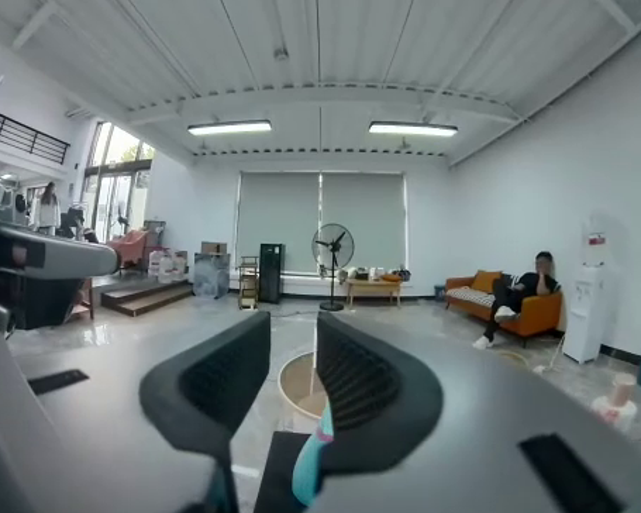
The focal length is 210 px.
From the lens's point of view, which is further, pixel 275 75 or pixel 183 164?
pixel 183 164

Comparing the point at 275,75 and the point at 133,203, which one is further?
the point at 133,203

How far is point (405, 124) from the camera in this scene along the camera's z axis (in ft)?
6.816

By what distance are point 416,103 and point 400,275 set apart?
278.7 centimetres

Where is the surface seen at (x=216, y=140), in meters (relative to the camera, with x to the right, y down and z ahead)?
(-1.834, -2.013, 3.084)

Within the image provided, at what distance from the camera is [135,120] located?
1.857 m

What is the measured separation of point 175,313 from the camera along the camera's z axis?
2.519 metres

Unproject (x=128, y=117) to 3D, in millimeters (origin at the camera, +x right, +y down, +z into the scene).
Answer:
(-2680, -1833, 1839)

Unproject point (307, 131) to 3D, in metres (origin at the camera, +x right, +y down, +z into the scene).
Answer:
(-0.165, -1.935, 2.939)

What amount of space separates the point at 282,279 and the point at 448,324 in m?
2.728

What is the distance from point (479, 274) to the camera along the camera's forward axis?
10.158ft

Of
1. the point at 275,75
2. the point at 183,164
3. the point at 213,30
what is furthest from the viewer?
the point at 183,164

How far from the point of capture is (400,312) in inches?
130.19

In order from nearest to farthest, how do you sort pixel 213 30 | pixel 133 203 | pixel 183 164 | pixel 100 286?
pixel 213 30
pixel 100 286
pixel 183 164
pixel 133 203

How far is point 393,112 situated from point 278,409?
3318mm

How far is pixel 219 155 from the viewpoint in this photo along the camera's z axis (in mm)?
3754

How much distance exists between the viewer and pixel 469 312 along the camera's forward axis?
270.8 cm

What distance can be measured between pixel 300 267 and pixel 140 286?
9.056 ft

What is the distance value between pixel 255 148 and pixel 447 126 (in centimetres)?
320.2

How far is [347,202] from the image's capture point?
395.0cm

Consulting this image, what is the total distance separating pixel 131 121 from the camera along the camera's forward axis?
185.8 centimetres

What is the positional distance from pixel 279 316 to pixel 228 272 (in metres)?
1.535
